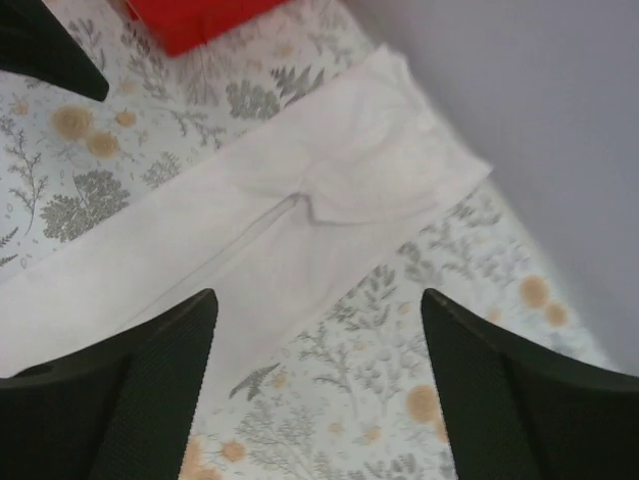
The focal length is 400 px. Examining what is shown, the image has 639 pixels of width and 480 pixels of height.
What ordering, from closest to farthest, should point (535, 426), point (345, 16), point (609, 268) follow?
point (535, 426)
point (609, 268)
point (345, 16)

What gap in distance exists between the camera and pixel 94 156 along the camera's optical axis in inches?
17.05

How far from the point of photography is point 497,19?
405 mm

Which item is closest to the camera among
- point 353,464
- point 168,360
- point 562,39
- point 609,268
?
point 168,360

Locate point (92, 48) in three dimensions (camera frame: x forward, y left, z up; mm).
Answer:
(458, 259, 219)

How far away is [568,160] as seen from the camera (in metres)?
0.429

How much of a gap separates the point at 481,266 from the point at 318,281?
0.674ft

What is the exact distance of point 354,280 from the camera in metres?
0.459

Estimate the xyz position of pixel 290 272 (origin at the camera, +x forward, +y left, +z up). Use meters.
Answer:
(0.447, 0.032, -0.036)

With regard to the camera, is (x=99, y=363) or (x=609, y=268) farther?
(x=609, y=268)

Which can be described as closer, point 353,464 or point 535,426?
point 535,426

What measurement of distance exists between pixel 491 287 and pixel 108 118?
48.8 cm

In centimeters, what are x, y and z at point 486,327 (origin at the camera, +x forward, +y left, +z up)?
(10.4, -4.4, -2.3)

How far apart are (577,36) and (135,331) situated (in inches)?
16.75

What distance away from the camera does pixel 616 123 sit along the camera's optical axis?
1.205ft

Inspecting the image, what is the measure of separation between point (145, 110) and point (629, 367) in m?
0.680

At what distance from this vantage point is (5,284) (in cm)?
39.2

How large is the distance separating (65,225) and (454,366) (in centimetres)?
42.8

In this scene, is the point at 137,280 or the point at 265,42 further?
the point at 265,42

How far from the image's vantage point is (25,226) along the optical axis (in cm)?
40.6

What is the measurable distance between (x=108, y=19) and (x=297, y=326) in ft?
1.368

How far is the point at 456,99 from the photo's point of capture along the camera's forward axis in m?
0.510

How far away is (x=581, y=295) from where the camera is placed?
51.6 centimetres
